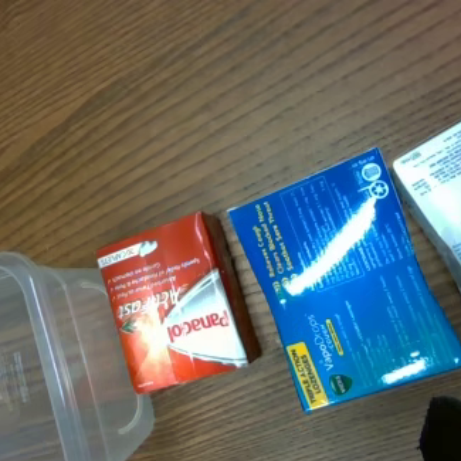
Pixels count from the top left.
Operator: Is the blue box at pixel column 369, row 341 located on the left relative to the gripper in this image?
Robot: no
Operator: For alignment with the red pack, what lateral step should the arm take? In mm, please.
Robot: 6 to the left
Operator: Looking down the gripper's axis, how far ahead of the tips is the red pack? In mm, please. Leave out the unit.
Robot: 140
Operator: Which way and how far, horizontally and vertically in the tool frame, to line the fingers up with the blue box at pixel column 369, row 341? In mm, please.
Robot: 82 to the right, then 59 down
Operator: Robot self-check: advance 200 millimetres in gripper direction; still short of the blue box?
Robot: no
